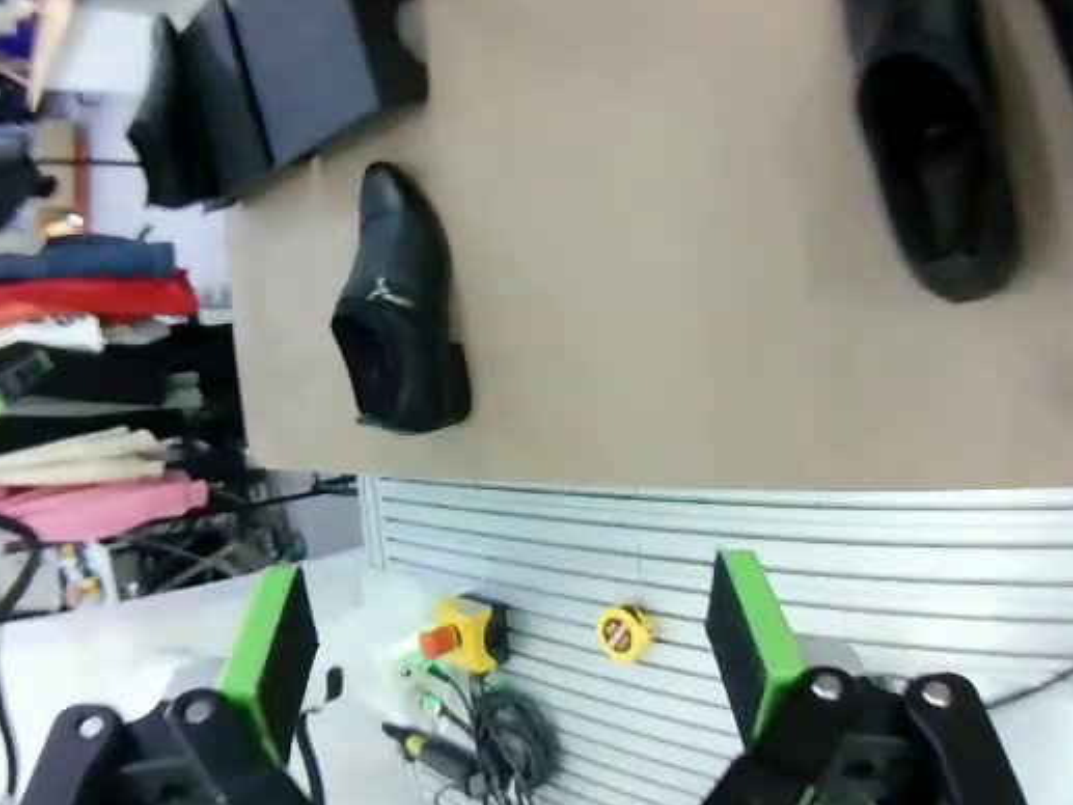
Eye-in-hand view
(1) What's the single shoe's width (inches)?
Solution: 4.3
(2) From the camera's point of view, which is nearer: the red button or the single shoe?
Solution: single shoe
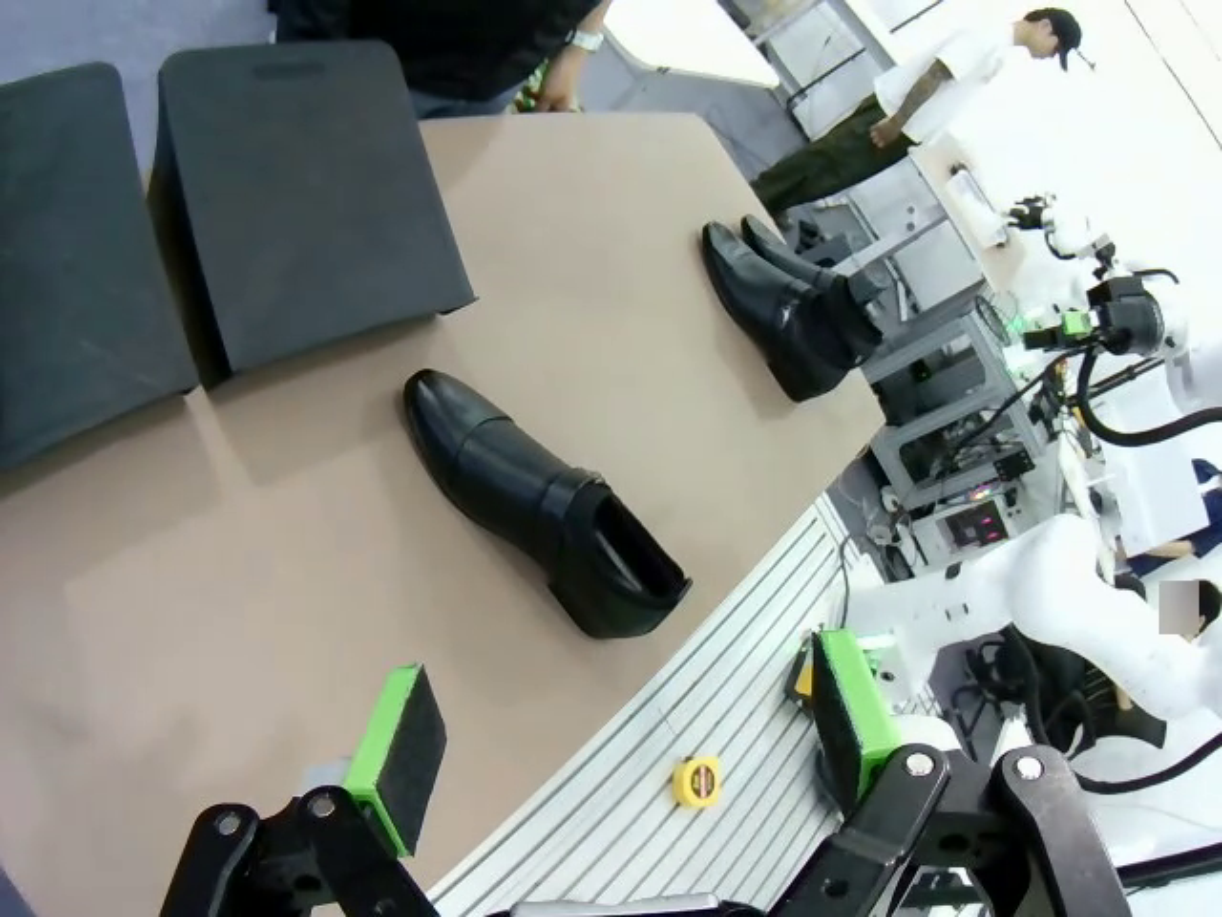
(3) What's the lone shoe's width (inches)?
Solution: 3.0
